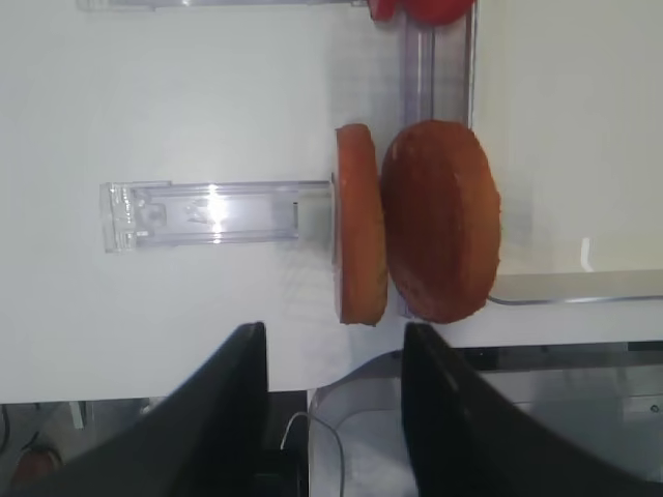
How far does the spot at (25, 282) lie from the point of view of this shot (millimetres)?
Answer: 290 mm.
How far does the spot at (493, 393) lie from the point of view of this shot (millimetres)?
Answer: 85 mm.
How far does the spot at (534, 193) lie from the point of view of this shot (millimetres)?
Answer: 295 mm.
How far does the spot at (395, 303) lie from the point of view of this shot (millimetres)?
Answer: 305 mm.
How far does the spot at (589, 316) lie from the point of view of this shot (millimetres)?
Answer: 312 mm.
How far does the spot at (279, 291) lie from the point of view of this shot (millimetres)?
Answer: 298 mm.
